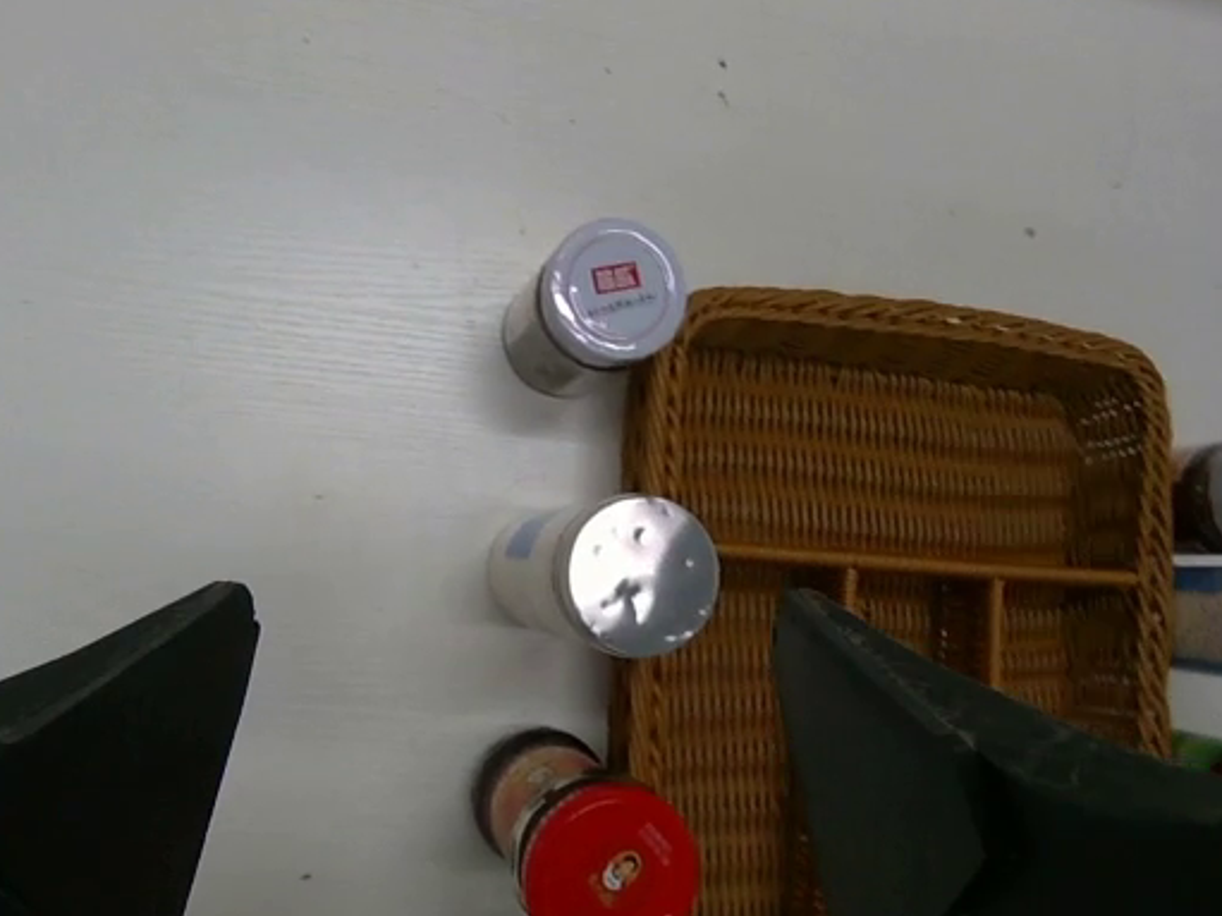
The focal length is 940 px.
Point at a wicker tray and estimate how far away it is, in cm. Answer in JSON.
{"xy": [955, 469], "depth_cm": 52.7}
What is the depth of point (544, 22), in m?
0.491
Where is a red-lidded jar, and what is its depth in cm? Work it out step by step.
Position in the image: (599, 852)
Opposite edges: (517, 878), (668, 805)
Apparent size = sqrt((668 - 517)**2 + (878 - 805)**2) = 168 px
True size ~ 6.0 cm
Depth = focal length * true size / apparent size = 940 * 6.0 / 168 = 33.6 cm
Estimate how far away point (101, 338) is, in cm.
43.2
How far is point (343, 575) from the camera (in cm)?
45.2
